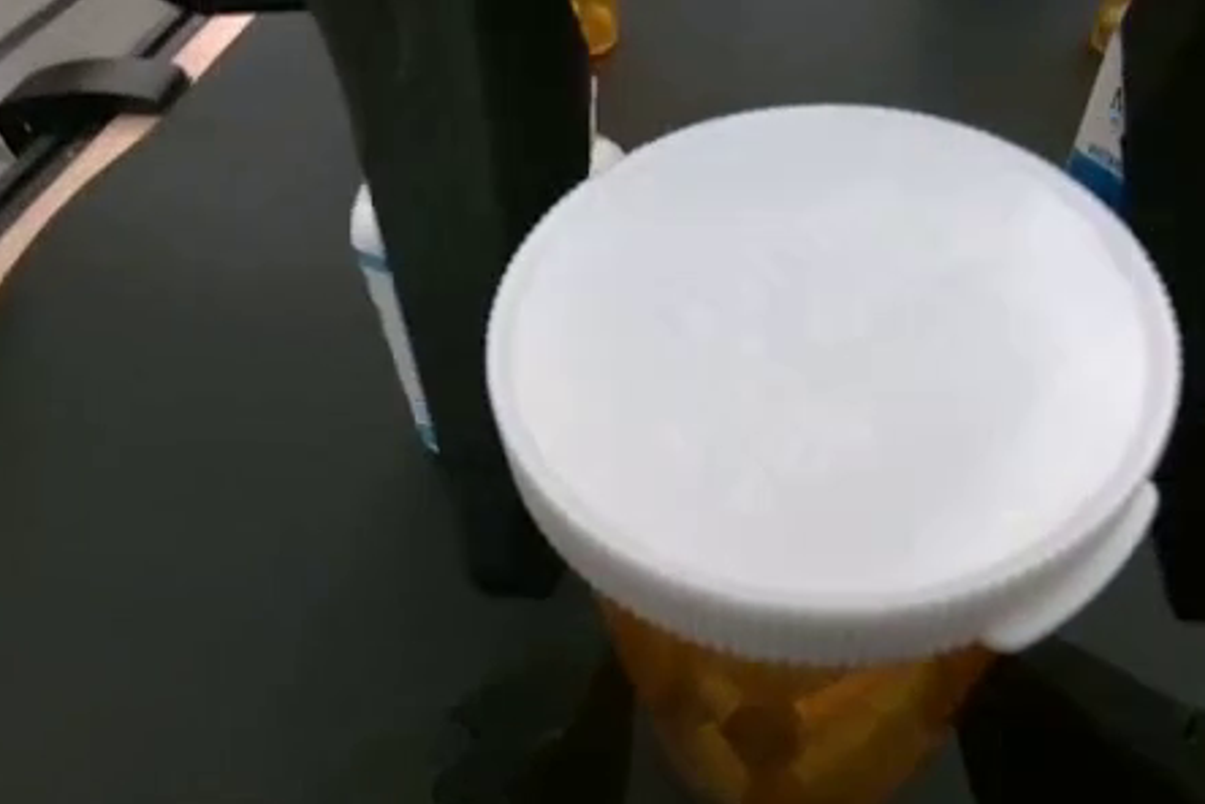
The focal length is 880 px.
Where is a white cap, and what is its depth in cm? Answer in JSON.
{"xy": [834, 346], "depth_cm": 6.1}
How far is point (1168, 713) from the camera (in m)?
0.073
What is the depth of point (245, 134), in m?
0.291
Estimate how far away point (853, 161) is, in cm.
7.0
